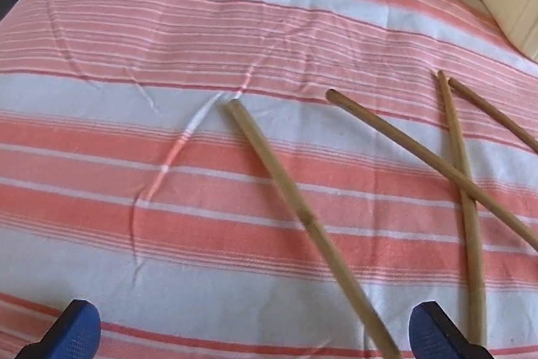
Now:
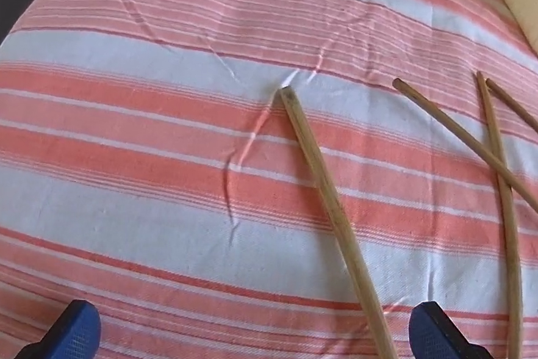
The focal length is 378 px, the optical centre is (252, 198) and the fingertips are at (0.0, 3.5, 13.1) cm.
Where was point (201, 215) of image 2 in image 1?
[105, 256]
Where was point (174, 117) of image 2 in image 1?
[89, 155]
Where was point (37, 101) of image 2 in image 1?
out of view
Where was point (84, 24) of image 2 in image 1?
[18, 66]
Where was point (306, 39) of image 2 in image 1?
[235, 57]
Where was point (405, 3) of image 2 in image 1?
[356, 6]
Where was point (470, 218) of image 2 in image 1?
[421, 241]
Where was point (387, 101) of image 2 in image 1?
[322, 115]
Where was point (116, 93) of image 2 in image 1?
[38, 134]
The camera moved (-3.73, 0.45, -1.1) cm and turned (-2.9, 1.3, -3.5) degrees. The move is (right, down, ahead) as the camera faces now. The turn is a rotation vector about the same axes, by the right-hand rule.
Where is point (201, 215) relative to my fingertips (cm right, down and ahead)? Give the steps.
Match in image 1: (105, 256)
Lens distortion: too large to triangulate
Depth by eye ≈ 13.7 cm
Right of the camera = (x - centre x) × depth / focal length = (201 - 252) × 13.7 / 378 = -1.8 cm
Down from the camera = (y - centre y) × depth / focal length = (215 - 198) × 13.7 / 378 = 0.6 cm
From the fingertips = (right, down, depth) - fingertips = (-1.8, 0.6, 13.7) - (0.0, 3.5, 13.1) = (-1.8, -2.9, 0.6) cm
Would closing now pinch that exact spot? no
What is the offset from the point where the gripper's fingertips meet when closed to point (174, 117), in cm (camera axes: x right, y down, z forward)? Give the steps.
Match in image 1: (89, 155)
Lens distortion: too large to triangulate
Depth by eye ≈ 15.4 cm
Right of the camera ≈ -3.3 cm
Down from the camera ≈ -3.4 cm
From the fingertips = (right, down, depth) - fingertips = (-3.3, -3.4, 15.4) - (0.0, 3.5, 13.1) = (-3.3, -6.9, 2.3) cm
Would closing now pinch that exact spot? no
